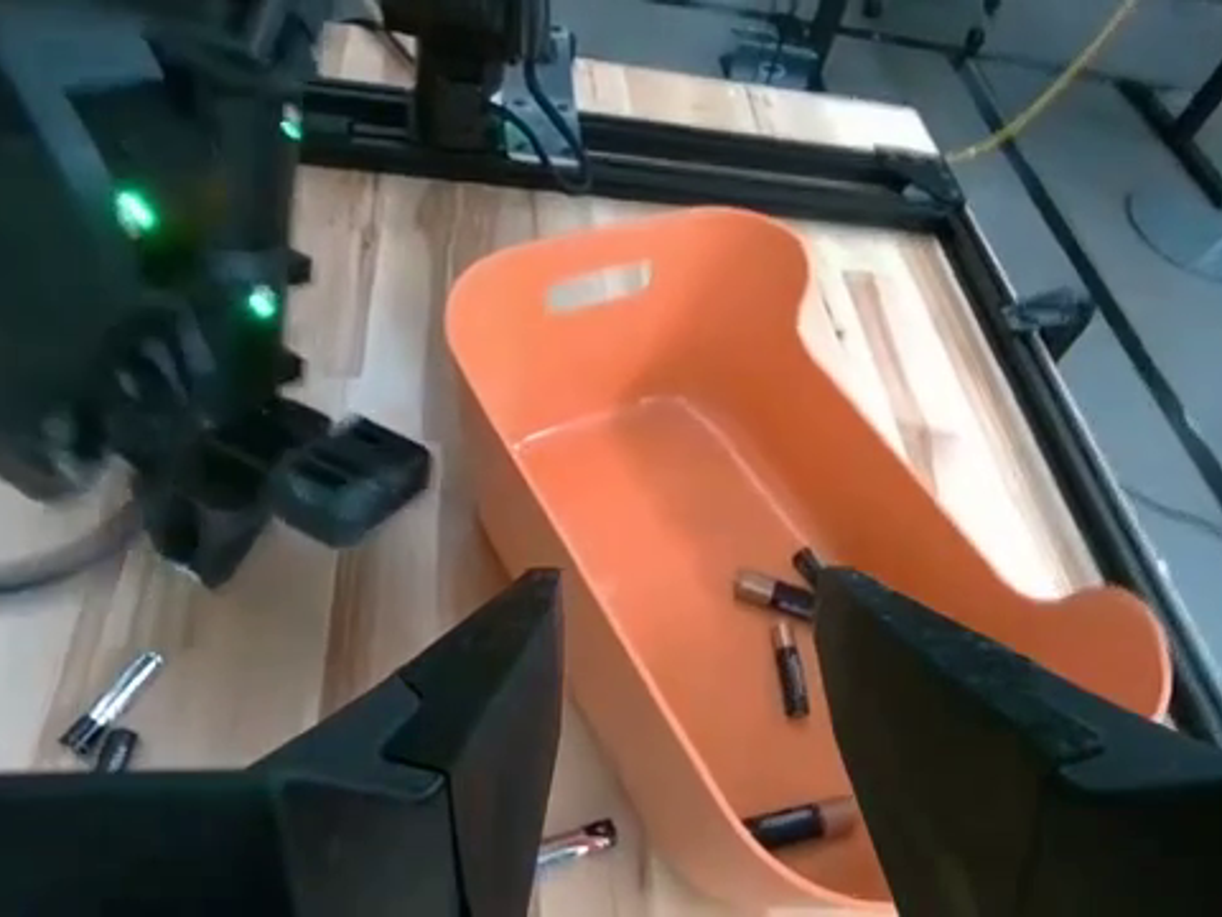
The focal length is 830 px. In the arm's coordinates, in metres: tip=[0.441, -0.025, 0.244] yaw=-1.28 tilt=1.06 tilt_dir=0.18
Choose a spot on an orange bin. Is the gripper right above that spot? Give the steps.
Orange bin: at (678, 454)
Spot straight below the gripper: below the picture
Error right in the picture ≈ 0.064 m
Error up in the picture ≈ 0.229 m
Picture right, in the arm's axes = (cos(yaw), sin(yaw)) = (cos(-1.28), sin(-1.28)) = (0.287, -0.958)
Picture up, in the arm's axes = (-sin(yaw), cos(yaw)) = (0.958, 0.287)
Move = error right × picture right + error up × picture up = 0.064 × (0.287, -0.958) + 0.229 × (0.958, 0.287) = (0.238, 0.004) m
New position = tip + move = (0.441, -0.025) + (0.238, 0.004) = (0.679, -0.021) m
Length of the move = √(0.238² + 0.004²) = 0.238 m
Lined up (within 0.02 m)? 0.238 ≥ 0.02, so no
